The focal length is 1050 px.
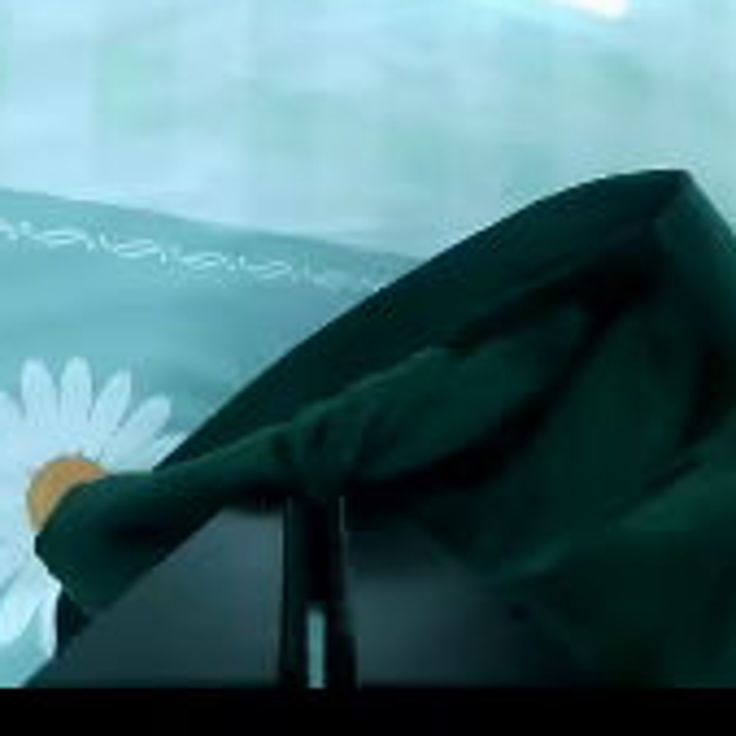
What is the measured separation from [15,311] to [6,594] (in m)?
0.117

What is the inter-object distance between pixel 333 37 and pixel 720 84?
0.924 ft

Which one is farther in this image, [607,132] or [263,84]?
[607,132]

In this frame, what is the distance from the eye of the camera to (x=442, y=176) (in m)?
0.560

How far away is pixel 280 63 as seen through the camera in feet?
1.708

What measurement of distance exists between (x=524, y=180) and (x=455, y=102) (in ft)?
0.194

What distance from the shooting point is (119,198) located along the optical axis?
468 mm

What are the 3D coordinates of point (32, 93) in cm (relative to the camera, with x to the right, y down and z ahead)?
(-14.9, -12.2, 45.6)

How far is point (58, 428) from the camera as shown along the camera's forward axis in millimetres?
438

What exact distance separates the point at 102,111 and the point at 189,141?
4.3cm

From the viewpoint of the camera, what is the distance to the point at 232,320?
0.487 m

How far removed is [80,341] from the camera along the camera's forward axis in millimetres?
449

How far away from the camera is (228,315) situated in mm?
486

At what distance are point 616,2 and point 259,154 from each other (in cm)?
27.3

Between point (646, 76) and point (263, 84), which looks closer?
point (263, 84)

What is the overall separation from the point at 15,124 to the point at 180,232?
0.284 feet

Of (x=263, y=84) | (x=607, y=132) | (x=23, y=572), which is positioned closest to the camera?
(x=23, y=572)

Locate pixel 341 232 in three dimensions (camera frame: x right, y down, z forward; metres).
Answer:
(-0.013, -0.068, 0.524)

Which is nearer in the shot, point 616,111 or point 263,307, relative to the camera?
point 263,307

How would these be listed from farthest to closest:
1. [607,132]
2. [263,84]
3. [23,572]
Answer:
[607,132] > [263,84] > [23,572]

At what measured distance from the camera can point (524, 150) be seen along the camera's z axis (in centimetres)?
59.0

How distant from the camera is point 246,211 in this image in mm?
499

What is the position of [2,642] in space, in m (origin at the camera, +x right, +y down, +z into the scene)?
(-0.147, 0.110, 0.417)
